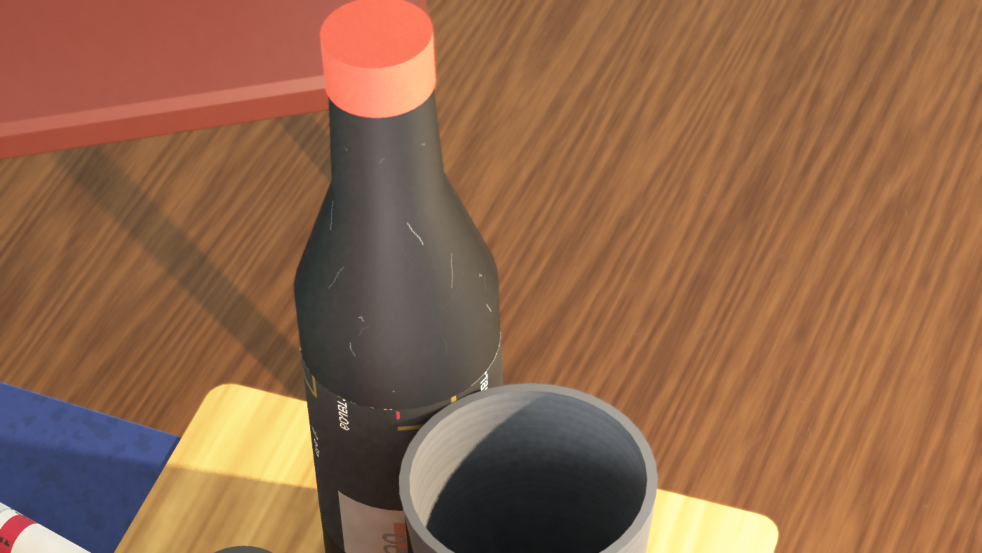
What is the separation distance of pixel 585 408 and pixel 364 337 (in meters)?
0.070

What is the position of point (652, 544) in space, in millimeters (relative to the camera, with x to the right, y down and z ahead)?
(54, 90, 828)

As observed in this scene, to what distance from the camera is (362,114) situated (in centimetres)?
66.1

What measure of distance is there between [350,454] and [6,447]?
183 millimetres

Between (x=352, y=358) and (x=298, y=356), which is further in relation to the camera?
(x=298, y=356)

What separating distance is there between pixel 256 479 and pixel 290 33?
81.8 centimetres

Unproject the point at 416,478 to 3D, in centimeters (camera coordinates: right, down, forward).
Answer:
(-2.1, 5.8, 71.3)

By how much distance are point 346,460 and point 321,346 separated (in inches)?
1.81

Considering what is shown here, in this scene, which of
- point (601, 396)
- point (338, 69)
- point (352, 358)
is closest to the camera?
point (338, 69)

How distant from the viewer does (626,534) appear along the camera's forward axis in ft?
2.251

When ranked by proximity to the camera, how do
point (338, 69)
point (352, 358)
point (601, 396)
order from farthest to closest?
point (601, 396), point (352, 358), point (338, 69)

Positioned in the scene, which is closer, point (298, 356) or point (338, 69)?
point (338, 69)

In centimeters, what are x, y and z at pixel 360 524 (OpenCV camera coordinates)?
(-4.0, 7.6, 76.2)

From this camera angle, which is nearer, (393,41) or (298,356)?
(393,41)

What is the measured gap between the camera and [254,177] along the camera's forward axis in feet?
7.294

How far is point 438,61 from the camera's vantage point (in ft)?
7.652

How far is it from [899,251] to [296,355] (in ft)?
1.724

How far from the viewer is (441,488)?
2.400 feet

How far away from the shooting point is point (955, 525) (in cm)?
191.4

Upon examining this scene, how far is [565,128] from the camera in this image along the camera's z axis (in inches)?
88.94

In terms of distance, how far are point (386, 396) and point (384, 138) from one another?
0.286ft

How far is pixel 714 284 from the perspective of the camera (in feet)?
6.921

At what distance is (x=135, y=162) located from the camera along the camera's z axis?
2.243 m
